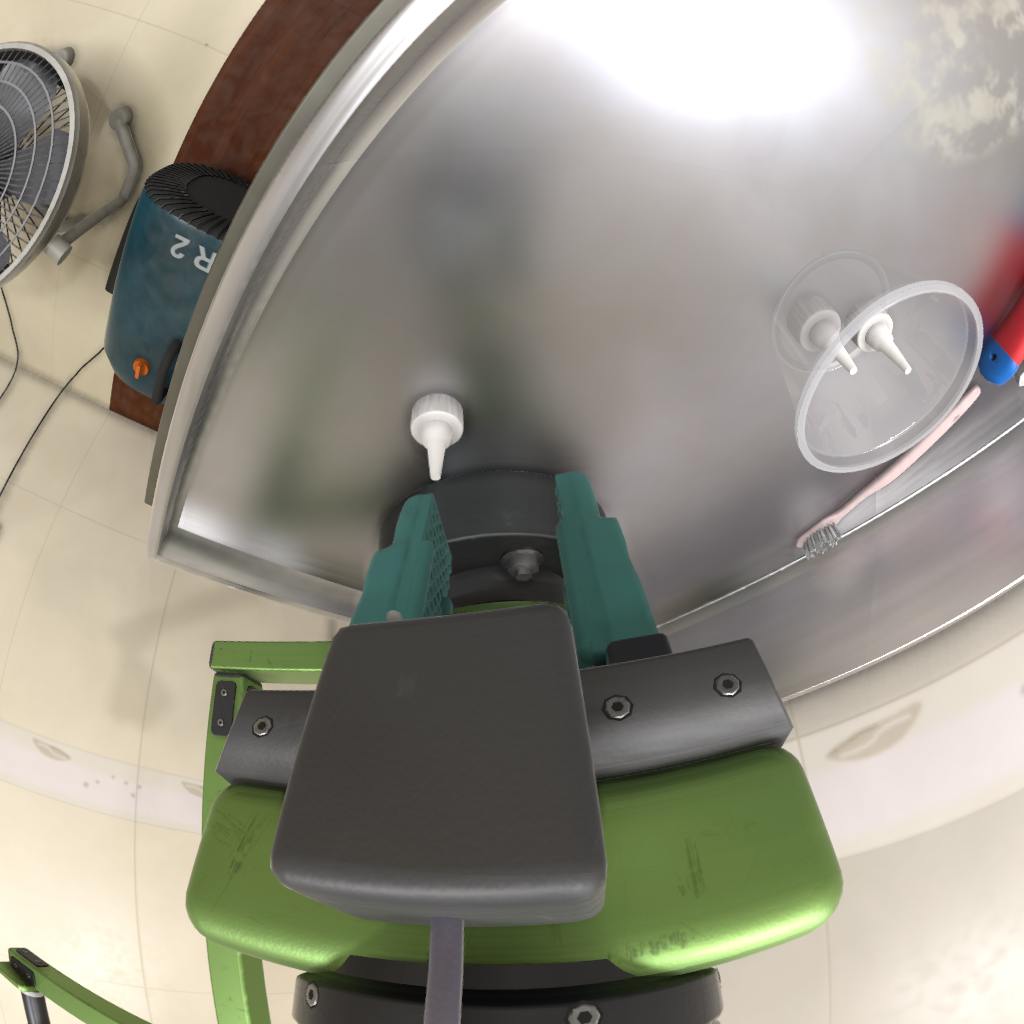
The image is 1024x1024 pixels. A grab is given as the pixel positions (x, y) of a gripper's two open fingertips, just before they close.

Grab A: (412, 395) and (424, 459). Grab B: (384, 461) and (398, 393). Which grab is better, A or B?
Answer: A

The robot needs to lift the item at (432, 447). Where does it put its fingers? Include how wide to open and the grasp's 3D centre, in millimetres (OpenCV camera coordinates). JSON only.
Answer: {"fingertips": [[390, 425], [485, 428]], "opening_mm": 47, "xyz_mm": [-36, -42, 223]}

